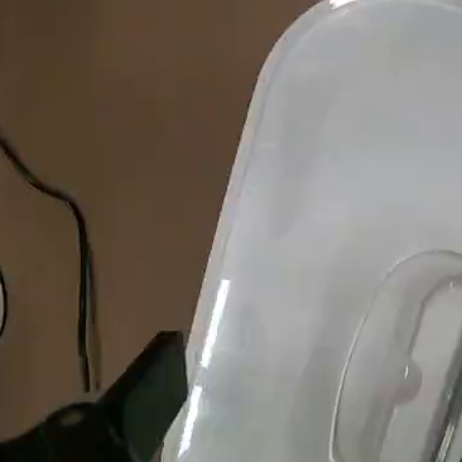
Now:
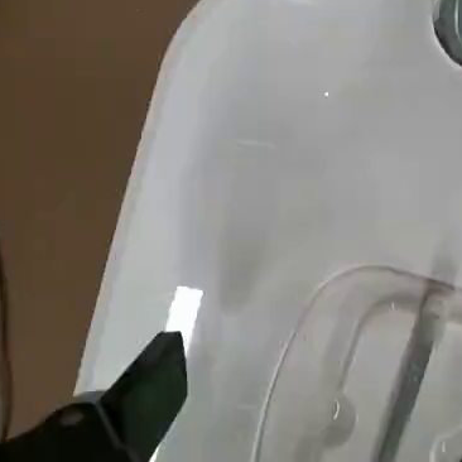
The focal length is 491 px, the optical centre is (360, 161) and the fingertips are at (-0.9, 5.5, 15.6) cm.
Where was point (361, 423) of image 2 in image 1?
[427, 383]
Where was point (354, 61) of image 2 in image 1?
[420, 77]
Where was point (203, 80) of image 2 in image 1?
[294, 97]
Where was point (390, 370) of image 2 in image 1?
[452, 339]
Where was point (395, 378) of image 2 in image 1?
[456, 346]
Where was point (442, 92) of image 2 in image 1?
out of view
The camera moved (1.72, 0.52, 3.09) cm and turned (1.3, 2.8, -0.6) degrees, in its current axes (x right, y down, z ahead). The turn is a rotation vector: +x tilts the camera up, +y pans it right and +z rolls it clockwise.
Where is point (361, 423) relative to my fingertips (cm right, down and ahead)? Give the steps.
In image 1: (427, 383)
Lens distortion: small
With the camera's turn undone = (427, 383) rotated by (-1.3, -2.8, 0.6) degrees = (401, 396)
Parallax in x = 401 - 361 = 40 px
Pixels from centre = 401 - 360 = 41 px
Depth = (focal length × move right - pixels from centre × move ahead) / parallax = (491 × 1.72 - 41 × 3.09) / 40 = (844.52 - 126.69) / 40 = 717.83 / 40 = 17.9 cm
Right of the camera ≈ 0.1 cm
Down from the camera ≈ 9.7 cm
Offset = (right, down, depth) - fingertips = (0.1, 9.7, 17.9) - (-0.9, 5.5, 15.6) = (1.0, 4.2, 2.3) cm
Is that point where the fingertips would close? no
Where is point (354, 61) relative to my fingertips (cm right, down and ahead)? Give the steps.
In image 1: (420, 77)
Lens distortion: small
With the camera's turn undone = (420, 77) rotated by (-1.3, -2.8, 0.6) degrees = (396, 89)
Parallax in x = 396 - 354 = 42 px
Pixels from centre = 396 - 360 = 36 px
Depth = (focal length × move right - pixels from centre × move ahead) / parallax = (491 × 1.72 - 36 × 3.09) / 42 = (844.52 - 111.24) / 42 = 733.28 / 42 = 17.5 cm
Right of the camera = (x - centre x) × depth / focal length = (354 - 360) × 17.5 / 491 = -0.2 cm
Down from the camera = (y - centre y) × depth / focal length = (61 - 161) × 17.5 / 491 = -3.6 cm
Offset = (right, down, depth) - fingertips = (-0.2, -3.6, 17.5) - (-0.9, 5.5, 15.6) = (0.7, -9.1, 1.9) cm
Is that point where the fingertips would close? no
